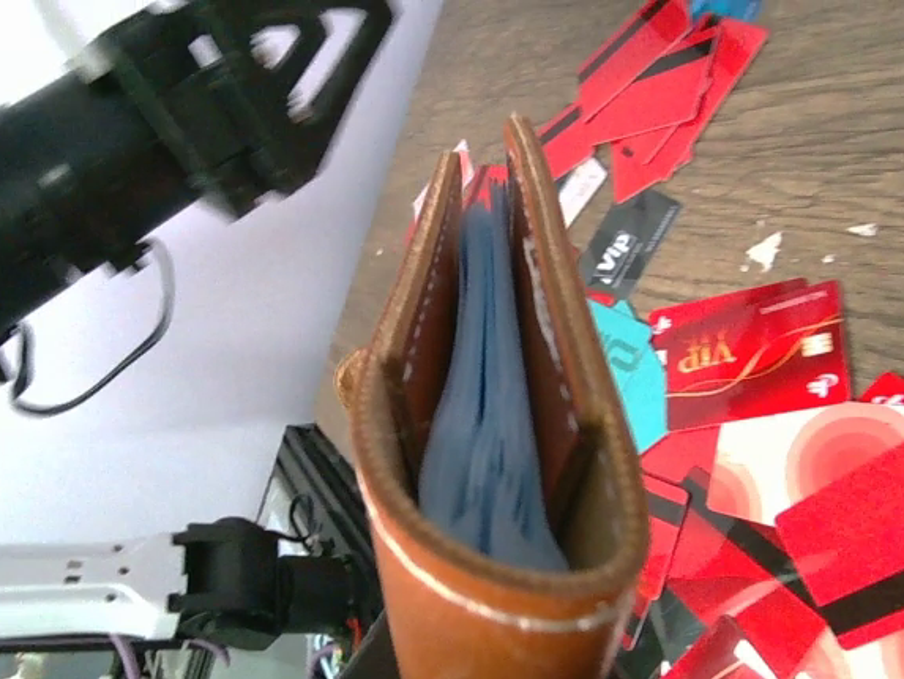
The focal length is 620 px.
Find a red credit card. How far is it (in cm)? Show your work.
Pixel: (764, 359)
Edges: (666, 370), (842, 341)
Span in the image = √((842 - 666)² + (370 - 341)²) = 178 px
Physical span ≈ 8.2 cm
Distance = focal length × physical span / span in the image = 620 × 8.2 / 178 = 28.6 cm
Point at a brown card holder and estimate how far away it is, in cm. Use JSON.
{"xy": [505, 648], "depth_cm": 3.7}
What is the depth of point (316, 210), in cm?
72.6
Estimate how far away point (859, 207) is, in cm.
25.3
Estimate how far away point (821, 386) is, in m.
0.248
